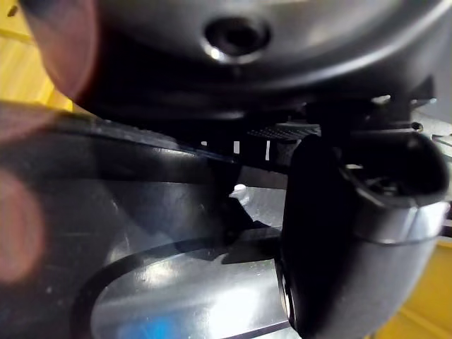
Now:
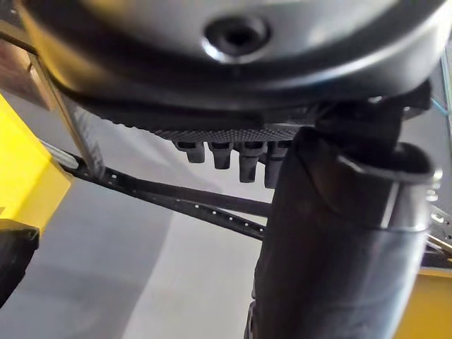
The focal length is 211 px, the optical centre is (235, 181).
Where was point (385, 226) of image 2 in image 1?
moved
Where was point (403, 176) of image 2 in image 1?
moved
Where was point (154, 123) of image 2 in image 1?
on the gripper
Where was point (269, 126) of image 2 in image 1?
on the gripper
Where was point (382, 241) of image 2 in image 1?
moved
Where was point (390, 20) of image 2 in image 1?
on the gripper
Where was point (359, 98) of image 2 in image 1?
on the gripper
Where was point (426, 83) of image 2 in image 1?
on the gripper
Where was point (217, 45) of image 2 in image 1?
moved
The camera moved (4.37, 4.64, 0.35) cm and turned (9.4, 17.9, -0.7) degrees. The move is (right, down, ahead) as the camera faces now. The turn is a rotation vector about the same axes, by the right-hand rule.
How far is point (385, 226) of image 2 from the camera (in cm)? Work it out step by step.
In image 1: it moved, so can't triangulate
Estimated depth: about 5.0 cm
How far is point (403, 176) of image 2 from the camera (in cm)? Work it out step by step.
In image 1: it moved, so can't triangulate
Estimated depth: about 4.8 cm
